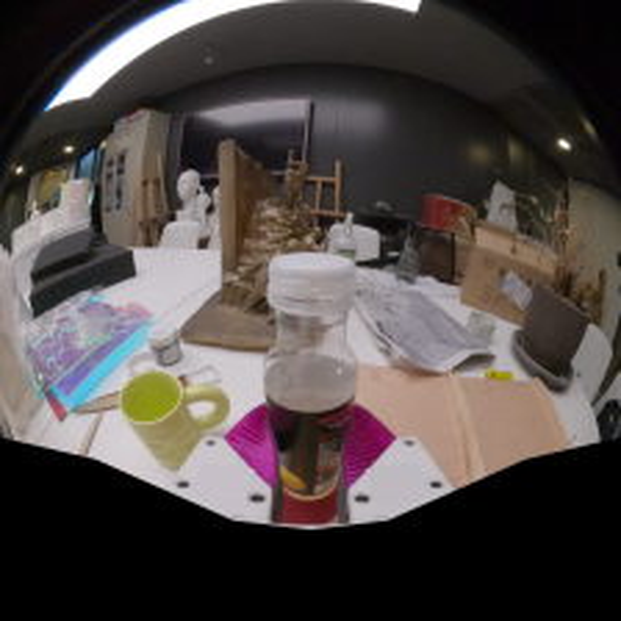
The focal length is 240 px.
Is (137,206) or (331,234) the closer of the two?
(331,234)

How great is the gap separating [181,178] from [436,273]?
2582 millimetres

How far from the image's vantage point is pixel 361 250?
162.4 centimetres

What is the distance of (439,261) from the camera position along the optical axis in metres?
1.824

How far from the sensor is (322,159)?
6.612 ft

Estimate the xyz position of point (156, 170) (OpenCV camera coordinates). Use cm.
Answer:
(-182.9, -163.2, 203.2)

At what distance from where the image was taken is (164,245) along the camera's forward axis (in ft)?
5.298

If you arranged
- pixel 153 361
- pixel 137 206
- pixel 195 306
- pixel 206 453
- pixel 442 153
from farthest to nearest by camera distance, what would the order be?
pixel 137 206 > pixel 442 153 > pixel 195 306 > pixel 153 361 > pixel 206 453

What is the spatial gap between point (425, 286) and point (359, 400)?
0.647m

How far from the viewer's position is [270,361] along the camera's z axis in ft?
0.340

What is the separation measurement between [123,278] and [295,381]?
2.994 ft

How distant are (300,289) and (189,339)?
0.408m

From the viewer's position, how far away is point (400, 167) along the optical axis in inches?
75.57

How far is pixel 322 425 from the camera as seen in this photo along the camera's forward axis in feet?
0.325

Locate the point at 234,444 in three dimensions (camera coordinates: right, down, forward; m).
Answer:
(-0.034, 0.060, 0.091)

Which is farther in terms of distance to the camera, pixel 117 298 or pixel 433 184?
pixel 433 184

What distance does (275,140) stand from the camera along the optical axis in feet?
6.239

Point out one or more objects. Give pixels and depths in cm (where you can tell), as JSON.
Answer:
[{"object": "green mug", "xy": [167, 414]}, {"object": "white-lidded jar", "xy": [309, 383], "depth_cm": 9.5}]
